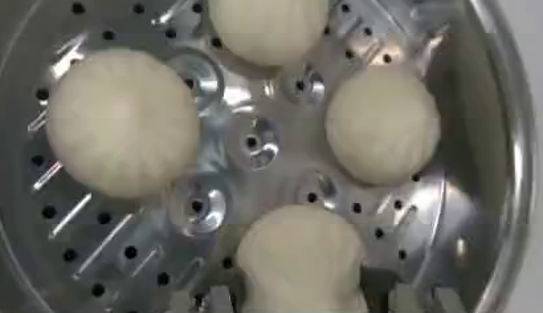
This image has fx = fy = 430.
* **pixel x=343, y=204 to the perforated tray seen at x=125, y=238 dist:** 132 millimeters
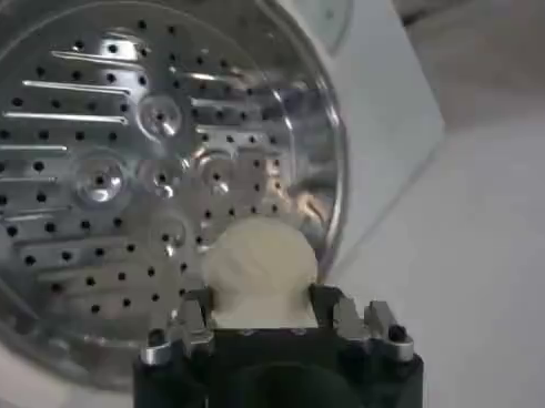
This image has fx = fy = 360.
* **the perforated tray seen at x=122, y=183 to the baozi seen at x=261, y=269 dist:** 164 millimeters
